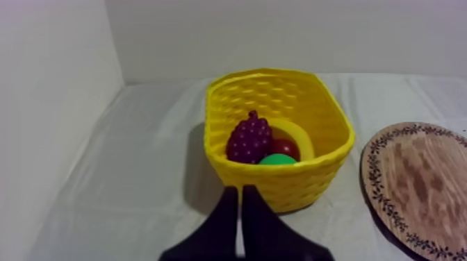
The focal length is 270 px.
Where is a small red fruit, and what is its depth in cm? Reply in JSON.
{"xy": [284, 147], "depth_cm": 38.9}
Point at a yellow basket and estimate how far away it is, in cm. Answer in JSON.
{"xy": [277, 182], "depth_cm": 27.8}
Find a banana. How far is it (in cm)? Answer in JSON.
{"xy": [295, 135], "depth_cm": 42.4}
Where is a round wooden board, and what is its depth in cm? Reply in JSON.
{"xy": [417, 188], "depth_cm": 33.5}
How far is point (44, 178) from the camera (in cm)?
37.6
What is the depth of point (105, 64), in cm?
60.8
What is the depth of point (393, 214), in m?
0.31
